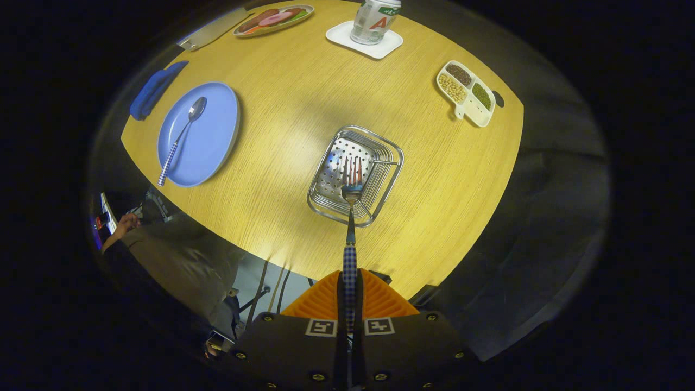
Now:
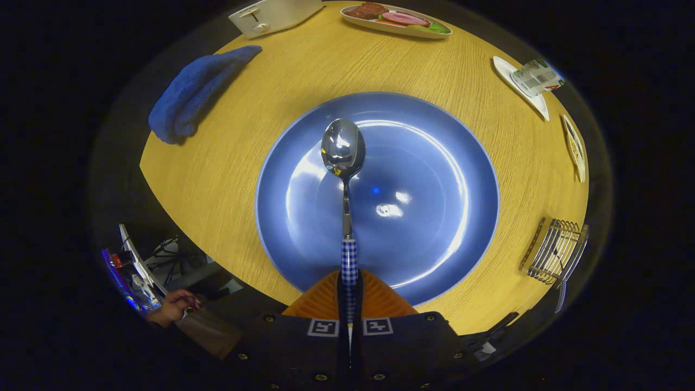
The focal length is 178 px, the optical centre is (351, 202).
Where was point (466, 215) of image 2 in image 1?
[229, 138]
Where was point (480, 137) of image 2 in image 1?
[256, 92]
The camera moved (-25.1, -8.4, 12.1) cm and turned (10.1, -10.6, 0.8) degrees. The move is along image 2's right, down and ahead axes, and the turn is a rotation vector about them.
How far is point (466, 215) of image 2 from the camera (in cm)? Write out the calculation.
Match in image 1: (229, 138)
Lens distortion: too large to triangulate
Depth ≈ 13.7 cm
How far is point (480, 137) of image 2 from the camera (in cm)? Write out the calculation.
Match in image 1: (256, 92)
Lens distortion: too large to triangulate
Depth ≈ 14.1 cm
